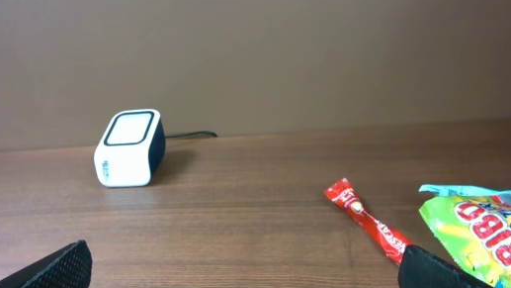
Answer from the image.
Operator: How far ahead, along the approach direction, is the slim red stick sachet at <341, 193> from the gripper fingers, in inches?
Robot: 10.6
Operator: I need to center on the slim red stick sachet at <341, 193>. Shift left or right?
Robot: right
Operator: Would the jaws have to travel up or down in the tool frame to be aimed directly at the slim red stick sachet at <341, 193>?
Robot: down
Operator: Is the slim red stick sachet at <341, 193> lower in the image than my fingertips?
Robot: no
